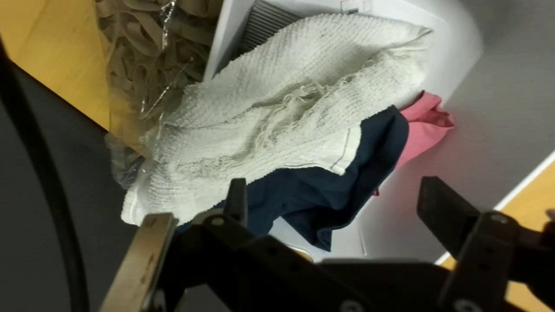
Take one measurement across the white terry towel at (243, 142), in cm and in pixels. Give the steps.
True size ~ 37.2 cm
Edges: (122, 216), (430, 30)
Size in pixels = sqrt((430 - 122)**2 + (216 - 30)**2) = 360 px
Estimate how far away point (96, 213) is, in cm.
48.5
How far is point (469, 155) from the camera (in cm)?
34.4
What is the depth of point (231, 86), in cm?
25.7
